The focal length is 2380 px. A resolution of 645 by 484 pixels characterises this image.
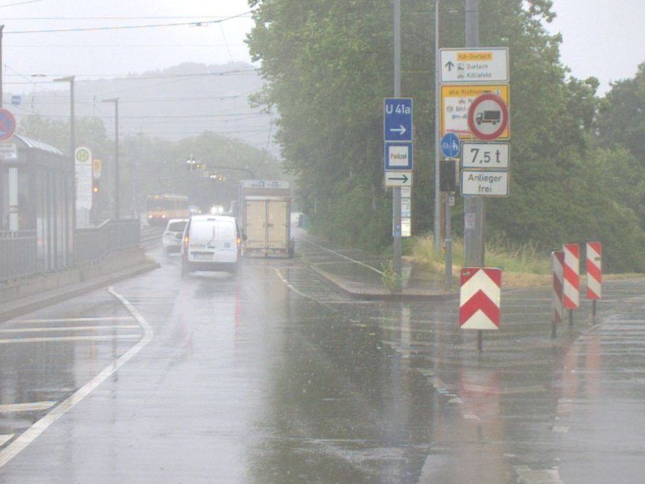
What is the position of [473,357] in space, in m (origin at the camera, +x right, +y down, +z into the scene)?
(1.86, 1.43, 29.40)

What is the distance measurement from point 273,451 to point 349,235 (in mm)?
2812

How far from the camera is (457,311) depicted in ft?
96.4

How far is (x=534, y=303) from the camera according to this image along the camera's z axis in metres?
29.4

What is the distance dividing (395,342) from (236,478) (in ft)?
8.45

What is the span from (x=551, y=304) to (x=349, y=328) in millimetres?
2510

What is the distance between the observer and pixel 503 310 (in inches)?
1159

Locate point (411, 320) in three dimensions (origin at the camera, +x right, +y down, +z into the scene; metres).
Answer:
(1.09, 0.97, 29.37)

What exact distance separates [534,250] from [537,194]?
2.23 feet

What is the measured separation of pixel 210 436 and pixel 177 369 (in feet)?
2.97

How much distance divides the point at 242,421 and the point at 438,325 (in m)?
2.69

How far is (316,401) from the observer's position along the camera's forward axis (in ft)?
96.5

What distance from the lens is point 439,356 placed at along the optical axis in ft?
96.6

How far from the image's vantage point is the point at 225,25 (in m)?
29.1

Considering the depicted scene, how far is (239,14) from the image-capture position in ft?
95.5

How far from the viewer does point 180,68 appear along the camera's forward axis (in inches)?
1147

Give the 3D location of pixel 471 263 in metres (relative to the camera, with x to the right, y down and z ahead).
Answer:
(1.83, 0.26, 29.41)

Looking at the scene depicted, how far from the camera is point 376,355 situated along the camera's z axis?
29450 millimetres
